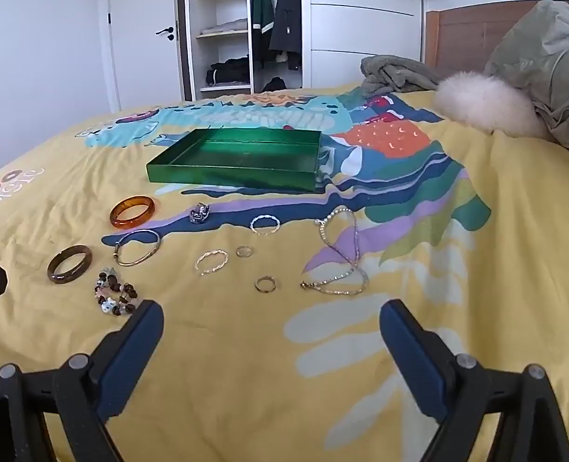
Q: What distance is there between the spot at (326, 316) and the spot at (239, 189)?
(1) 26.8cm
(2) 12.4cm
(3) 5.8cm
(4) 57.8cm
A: 1
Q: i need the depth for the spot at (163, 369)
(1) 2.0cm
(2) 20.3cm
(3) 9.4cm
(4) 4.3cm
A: 2
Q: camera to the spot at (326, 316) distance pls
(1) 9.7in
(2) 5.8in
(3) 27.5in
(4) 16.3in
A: 1
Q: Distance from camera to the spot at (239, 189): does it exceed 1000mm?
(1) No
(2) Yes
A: 1
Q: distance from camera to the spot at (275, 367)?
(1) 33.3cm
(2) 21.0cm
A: 2
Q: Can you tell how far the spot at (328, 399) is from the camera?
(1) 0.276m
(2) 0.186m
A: 2
